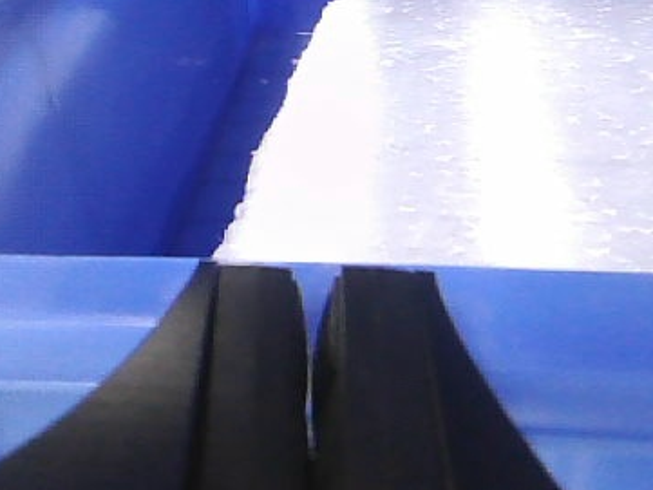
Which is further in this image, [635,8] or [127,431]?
[635,8]

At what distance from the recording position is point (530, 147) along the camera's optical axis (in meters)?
0.339

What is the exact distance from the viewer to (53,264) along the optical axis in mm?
145

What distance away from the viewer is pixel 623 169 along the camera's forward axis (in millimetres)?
322

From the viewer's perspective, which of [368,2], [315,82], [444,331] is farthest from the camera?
[368,2]

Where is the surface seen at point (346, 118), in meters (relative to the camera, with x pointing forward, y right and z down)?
(0.357, 0.008, -0.051)

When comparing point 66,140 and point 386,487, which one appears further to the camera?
point 66,140

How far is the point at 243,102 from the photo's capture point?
1.658 ft

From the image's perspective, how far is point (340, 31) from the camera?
1.453 ft

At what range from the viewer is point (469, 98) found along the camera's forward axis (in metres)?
0.372

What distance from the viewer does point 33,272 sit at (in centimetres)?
14.0

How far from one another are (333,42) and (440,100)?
0.266 feet

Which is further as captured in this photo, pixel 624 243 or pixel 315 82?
pixel 315 82

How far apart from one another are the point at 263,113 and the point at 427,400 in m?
0.424

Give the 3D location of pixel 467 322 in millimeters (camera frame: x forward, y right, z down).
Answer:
(120, 18, 10)

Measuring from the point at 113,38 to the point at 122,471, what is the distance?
28.4 centimetres

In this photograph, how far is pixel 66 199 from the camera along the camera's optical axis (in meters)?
0.293

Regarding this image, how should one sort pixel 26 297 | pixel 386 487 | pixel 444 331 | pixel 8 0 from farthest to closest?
pixel 8 0 > pixel 26 297 > pixel 444 331 > pixel 386 487

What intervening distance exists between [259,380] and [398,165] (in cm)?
24.3

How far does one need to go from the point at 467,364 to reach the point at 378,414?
0.54 inches

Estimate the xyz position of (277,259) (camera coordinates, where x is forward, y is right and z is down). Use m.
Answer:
(0.279, -0.015, 0.004)

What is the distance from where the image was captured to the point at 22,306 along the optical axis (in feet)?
0.435

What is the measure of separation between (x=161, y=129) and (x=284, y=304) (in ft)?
0.977
